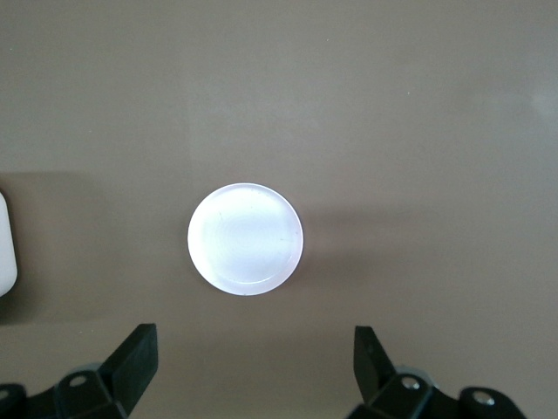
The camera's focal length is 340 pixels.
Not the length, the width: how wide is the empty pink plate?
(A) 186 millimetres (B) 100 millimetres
(A)
